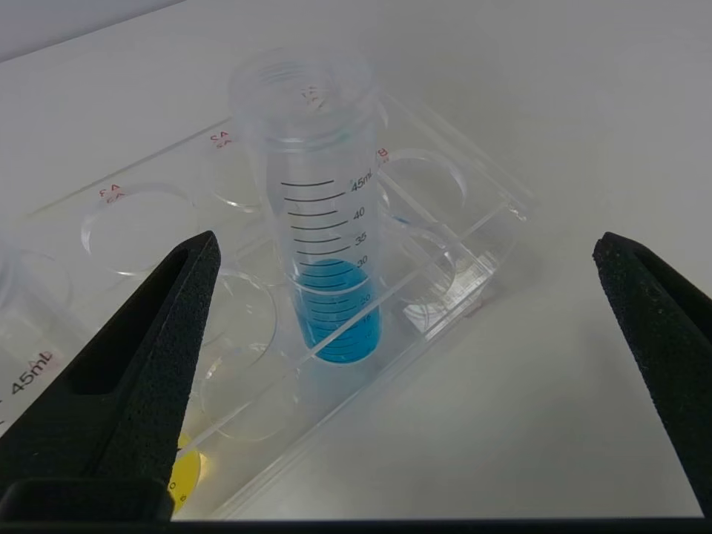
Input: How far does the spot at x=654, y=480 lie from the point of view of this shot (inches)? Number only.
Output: 7.3
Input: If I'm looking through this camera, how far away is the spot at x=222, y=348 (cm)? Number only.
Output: 19.4
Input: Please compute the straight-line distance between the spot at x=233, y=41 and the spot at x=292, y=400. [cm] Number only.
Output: 22.1
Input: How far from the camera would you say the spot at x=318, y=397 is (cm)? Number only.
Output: 18.9
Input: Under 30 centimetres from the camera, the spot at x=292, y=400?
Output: Yes
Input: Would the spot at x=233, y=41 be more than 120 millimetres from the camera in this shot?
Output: Yes
